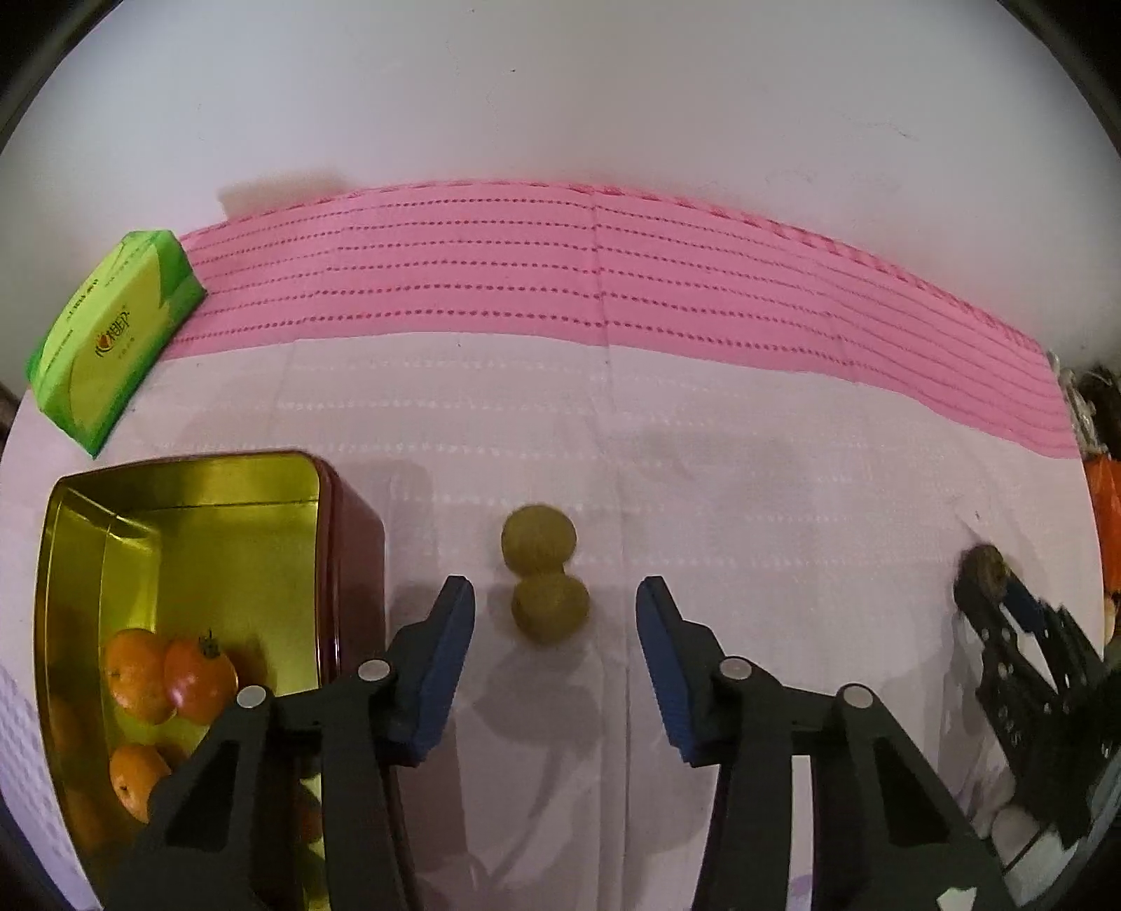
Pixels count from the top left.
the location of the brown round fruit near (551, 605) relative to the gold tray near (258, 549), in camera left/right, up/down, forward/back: 116 mm to the right, 10 mm down and 13 mm back
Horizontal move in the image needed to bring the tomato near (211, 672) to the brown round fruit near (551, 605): right.
